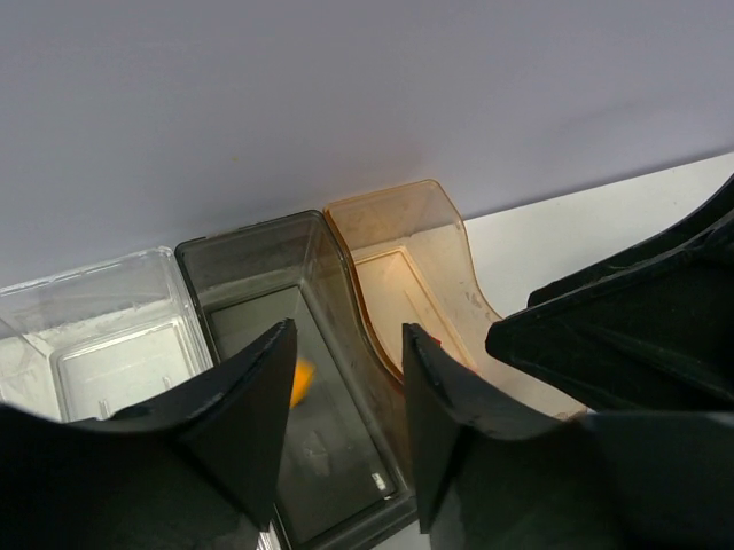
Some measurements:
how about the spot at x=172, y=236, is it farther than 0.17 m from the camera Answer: yes
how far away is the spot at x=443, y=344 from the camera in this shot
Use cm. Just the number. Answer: 29.8
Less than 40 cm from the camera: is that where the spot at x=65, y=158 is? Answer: yes
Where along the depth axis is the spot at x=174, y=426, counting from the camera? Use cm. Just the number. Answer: 6.2
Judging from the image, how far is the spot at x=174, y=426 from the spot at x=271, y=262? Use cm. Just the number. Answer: 21.3
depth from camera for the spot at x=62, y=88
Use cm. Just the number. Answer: 14.6
